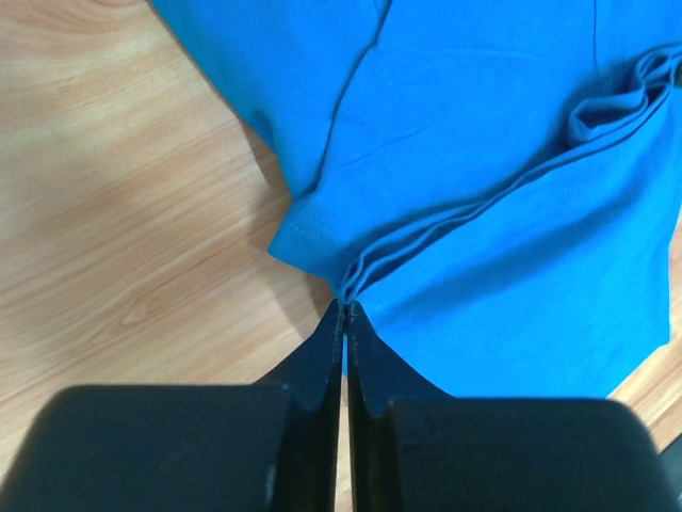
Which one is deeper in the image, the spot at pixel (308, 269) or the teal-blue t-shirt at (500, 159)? the teal-blue t-shirt at (500, 159)
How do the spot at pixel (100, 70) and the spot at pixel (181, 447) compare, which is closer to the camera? the spot at pixel (181, 447)
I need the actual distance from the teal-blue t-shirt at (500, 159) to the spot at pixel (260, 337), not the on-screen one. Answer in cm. 13.4 centimetres
